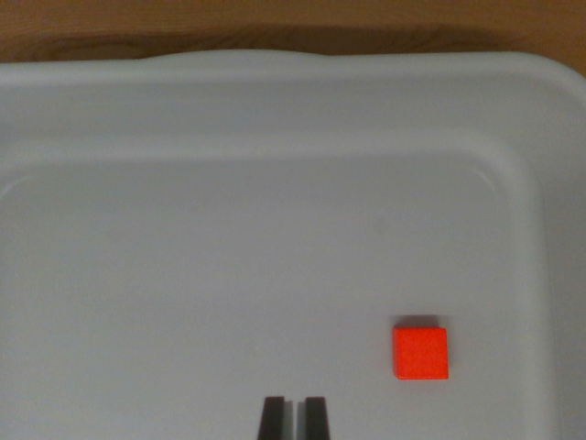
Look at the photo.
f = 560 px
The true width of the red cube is 5 centimetres.
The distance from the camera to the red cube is 50 centimetres.
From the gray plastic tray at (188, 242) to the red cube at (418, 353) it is 23 centimetres.
